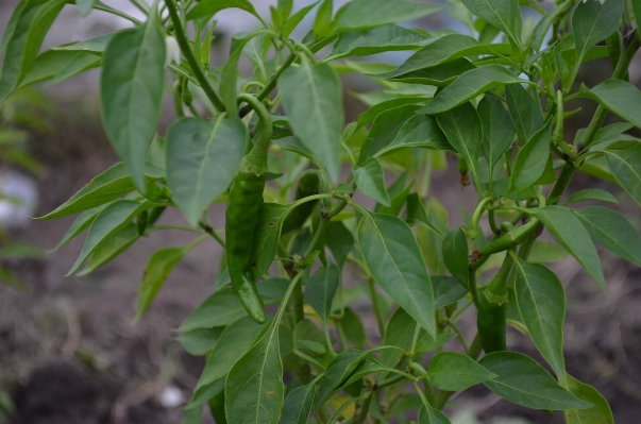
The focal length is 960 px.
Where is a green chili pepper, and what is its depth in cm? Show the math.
Position in the image: (247, 214)
Opposite edges: (249, 314), (255, 99)
Size in the image = √((255 - 249)² + (314 - 99)²) = 215 px
Actual size ≈ 12.2 cm
Depth = focal length × actual size / size in the image = 960 × 12.2 / 215 = 54.5 cm
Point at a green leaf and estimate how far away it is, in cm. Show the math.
Position in the image: (134, 94)
Opposite edges: (136, 28), (138, 189)
Size in the image = √((138 - 136)² + (189 - 28)²) = 161 px
Actual size ≈ 7.3 cm
Depth = focal length × actual size / size in the image = 960 × 7.3 / 161 = 43.5 cm
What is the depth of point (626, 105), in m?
0.51
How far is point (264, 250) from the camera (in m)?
0.56
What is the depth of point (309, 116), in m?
0.44
